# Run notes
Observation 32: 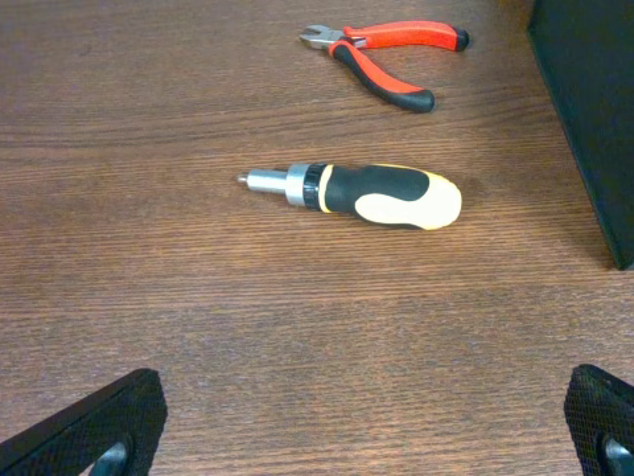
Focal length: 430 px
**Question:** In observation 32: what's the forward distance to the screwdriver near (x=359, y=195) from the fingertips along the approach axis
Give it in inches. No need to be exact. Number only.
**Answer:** 5

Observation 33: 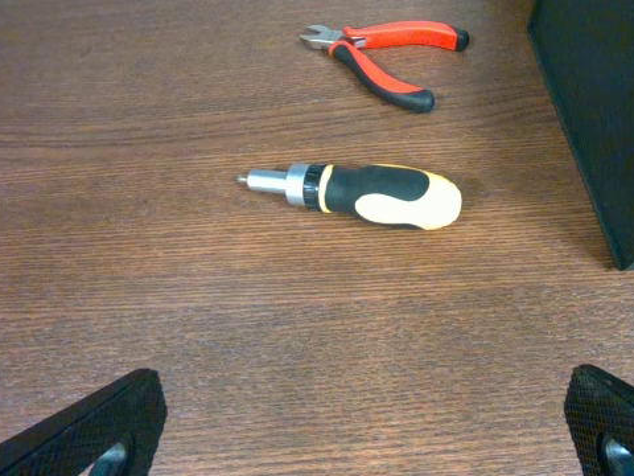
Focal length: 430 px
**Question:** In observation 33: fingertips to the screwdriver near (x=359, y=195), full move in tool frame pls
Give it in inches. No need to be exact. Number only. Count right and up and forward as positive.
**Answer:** +0, +0, +5

